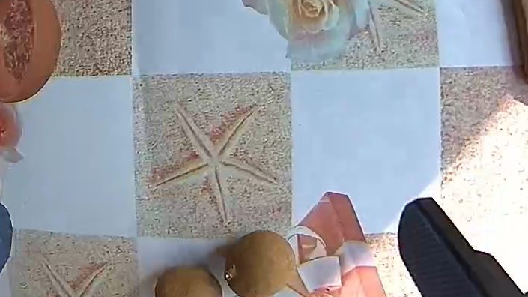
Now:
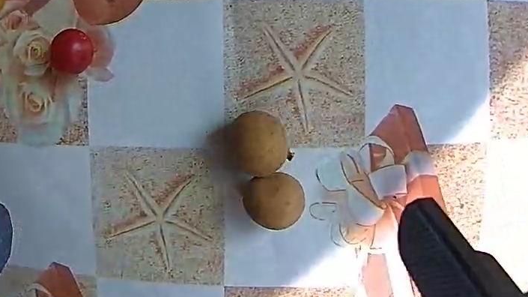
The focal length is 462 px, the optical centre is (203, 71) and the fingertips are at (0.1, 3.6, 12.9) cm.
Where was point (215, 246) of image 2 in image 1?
out of view
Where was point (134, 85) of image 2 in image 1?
[42, 168]
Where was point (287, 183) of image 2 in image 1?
[198, 282]
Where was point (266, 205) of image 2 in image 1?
out of view
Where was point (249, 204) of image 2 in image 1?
out of view
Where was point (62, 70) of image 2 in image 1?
out of view
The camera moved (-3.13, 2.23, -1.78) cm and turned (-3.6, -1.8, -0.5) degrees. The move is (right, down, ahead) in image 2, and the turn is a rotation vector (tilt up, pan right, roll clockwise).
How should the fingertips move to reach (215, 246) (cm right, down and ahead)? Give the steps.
In image 1: out of view, so can't triangulate
Depth by eye ≈ 20.1 cm
Right of the camera ≈ 0.6 cm
Down from the camera ≈ 8.0 cm
Offset = (right, down, depth) − fingertips = (0.6, 8.0, 20.1) − (0.1, 3.6, 12.9) = (0.5, 4.4, 7.2) cm
Between the fingers? no
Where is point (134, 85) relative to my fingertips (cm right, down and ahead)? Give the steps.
In image 1: (42, 168)
Lens distortion: too large to triangulate
Depth by eye ≈ 20.7 cm
Right of the camera = (x − centre x) × depth ÷ focal length = (134 − 203) × 20.7 ÷ 462 = -3.1 cm
Down from the camera = (y − centre y) × depth ÷ focal length = (85 − 71) × 20.7 ÷ 462 = 0.6 cm
Offset = (right, down, depth) − fingertips = (-3.1, 0.6, 20.7) − (0.1, 3.6, 12.9) = (-3.2, -3.0, 7.8) cm
Between the fingers? no
